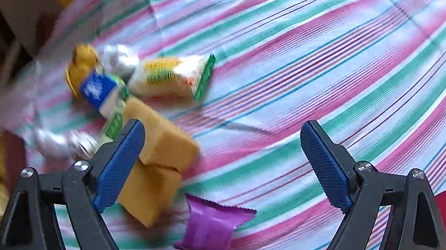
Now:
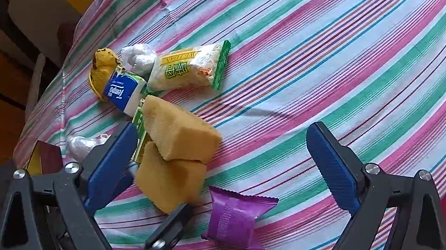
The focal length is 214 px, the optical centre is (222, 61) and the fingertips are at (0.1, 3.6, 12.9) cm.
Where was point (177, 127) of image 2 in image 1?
[158, 132]
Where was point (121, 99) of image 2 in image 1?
[97, 99]
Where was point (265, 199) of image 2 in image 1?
[243, 210]
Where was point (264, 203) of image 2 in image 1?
[241, 214]
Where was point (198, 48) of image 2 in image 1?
[183, 58]
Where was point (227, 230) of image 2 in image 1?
[204, 239]
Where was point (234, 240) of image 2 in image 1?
out of view
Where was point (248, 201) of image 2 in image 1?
[226, 212]
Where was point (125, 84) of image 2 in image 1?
[103, 84]
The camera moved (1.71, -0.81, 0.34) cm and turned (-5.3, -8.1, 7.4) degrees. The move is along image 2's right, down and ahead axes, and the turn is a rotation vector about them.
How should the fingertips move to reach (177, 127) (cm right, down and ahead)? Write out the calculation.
In image 1: (158, 132)
Lens distortion: small
Corrected for the turn = (158, 132) rotated by (5.3, 8.1, -7.4) degrees = (199, 114)
Parallax in x = 199 - 177 = 22 px
Pixels from centre = 199 - 222 = -23 px
Depth = (focal length * move right - pixels from centre * move ahead) / parallax = (214 * 1.71 - (-23) * 0.34) / 22 = (365.94 - (-7.82)) / 22 = 373.76 / 22 = 17.0 cm
Right of the camera ≈ -3.8 cm
Down from the camera ≈ 5.5 cm
From the fingertips = (right, down, depth) - fingertips = (-3.8, 5.5, 17.0) - (0.1, 3.6, 12.9) = (-3.9, 1.9, 4.1) cm
Would closing now pinch that exact spot? no
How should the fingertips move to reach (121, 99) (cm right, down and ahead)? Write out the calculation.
In image 1: (97, 99)
Lens distortion: too large to triangulate
Estimated depth ≈ 26.6 cm
Right of the camera ≈ -13.8 cm
Down from the camera ≈ 5.3 cm
From the fingertips = (right, down, depth) - fingertips = (-13.8, 5.3, 26.6) - (0.1, 3.6, 12.9) = (-13.9, 1.7, 13.7) cm
Would closing now pinch that exact spot? no
